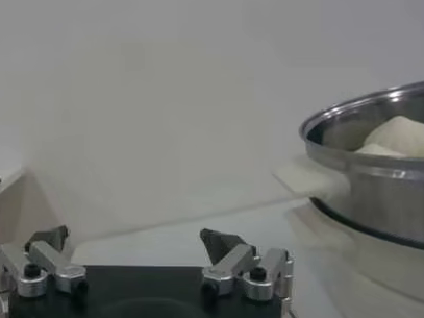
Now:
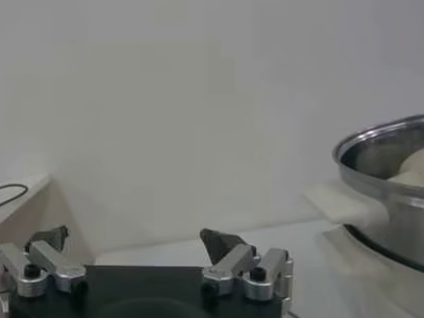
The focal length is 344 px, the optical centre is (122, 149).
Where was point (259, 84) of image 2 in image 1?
[231, 67]
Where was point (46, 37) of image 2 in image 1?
[14, 24]
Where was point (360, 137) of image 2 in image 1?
[326, 114]
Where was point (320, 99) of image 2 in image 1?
[290, 80]
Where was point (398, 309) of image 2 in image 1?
[362, 277]
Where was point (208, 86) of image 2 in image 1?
[181, 70]
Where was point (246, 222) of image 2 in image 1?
[221, 206]
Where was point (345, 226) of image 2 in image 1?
[311, 200]
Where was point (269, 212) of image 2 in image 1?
[244, 194]
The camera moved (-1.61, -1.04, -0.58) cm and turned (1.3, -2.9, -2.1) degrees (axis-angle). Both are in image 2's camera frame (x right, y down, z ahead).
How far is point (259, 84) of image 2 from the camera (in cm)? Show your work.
Same point in image 1: (231, 67)
Lens distortion: small
Without the rotation = (231, 67) rotated by (-1.3, 2.9, 2.1) degrees = (253, 78)
Disparity in x = 253 − 259 = -6 px, too small to triangulate
Estimated depth ≈ 66.4 cm
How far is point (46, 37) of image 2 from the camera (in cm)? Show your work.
Same point in image 1: (14, 24)
Lens distortion: small
Without the rotation = (14, 24) rotated by (-1.3, 2.9, 2.1) degrees = (38, 31)
Disparity in x = 38 − 46 = -8 px, too small to triangulate
Estimated depth ≈ 72.9 cm
